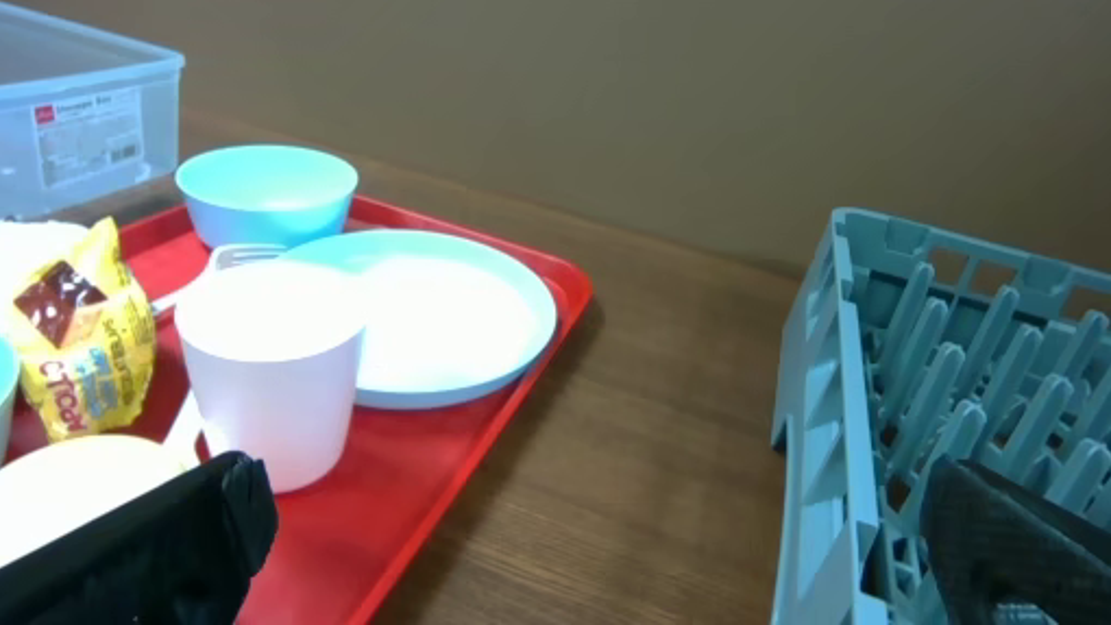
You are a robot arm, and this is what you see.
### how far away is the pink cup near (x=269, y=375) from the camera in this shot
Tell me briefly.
The distance between the lens and the pink cup near (x=269, y=375) is 272 millimetres.

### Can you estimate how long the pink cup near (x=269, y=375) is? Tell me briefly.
A ruler laid along the pink cup near (x=269, y=375) would read about 103 millimetres.

